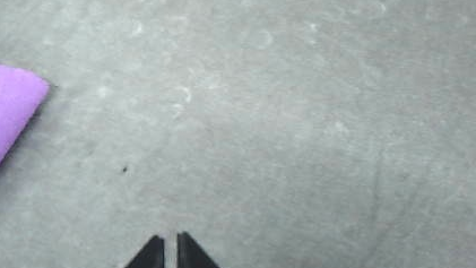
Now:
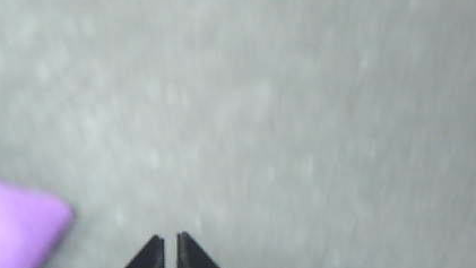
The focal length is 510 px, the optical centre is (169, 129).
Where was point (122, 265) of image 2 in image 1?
[106, 138]
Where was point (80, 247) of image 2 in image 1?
[60, 121]
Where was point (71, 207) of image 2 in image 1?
[47, 78]
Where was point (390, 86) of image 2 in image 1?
out of view
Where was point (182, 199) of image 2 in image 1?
[170, 68]
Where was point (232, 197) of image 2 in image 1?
[225, 64]
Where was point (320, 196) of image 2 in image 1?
[323, 59]
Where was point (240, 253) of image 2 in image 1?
[233, 122]
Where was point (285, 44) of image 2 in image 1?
out of view
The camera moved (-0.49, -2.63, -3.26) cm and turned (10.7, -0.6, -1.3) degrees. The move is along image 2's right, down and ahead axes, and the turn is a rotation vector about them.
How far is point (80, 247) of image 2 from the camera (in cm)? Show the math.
Same point in image 1: (60, 121)
Lens distortion: small
Without the rotation = (60, 121) rotated by (-10.7, 0.6, 1.3) degrees = (63, 215)
Disparity in y = 215 - 247 = -32 px
Pixels from centre = 215 - 129 = 86 px
Depth = (focal length * move down - pixels from centre * move ahead) / disparity = (510 * (-2.63) - 86 * (-3.26)) / (-32) = (-1341.3 - (-280.36)) / (-32) = -1060.94 / (-32) = 33.2 cm
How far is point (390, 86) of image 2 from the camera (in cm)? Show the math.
Same point in image 1: out of view, so can't triangulate
Estimated depth ≈ 39.3 cm
